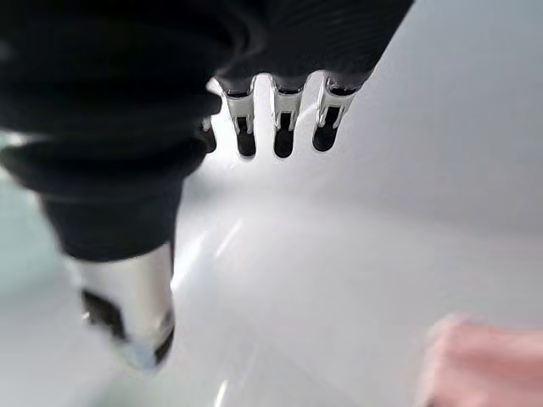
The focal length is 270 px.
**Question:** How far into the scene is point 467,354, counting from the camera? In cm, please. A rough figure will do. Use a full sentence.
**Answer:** Point 467,354 has a depth from the camera of 57 cm.

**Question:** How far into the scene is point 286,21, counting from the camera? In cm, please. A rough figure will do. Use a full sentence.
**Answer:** Point 286,21 has a depth from the camera of 8 cm.

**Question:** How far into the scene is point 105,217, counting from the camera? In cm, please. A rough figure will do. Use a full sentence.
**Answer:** Point 105,217 has a depth from the camera of 6 cm.

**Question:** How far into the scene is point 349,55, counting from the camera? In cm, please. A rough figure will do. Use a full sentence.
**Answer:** Point 349,55 has a depth from the camera of 9 cm.

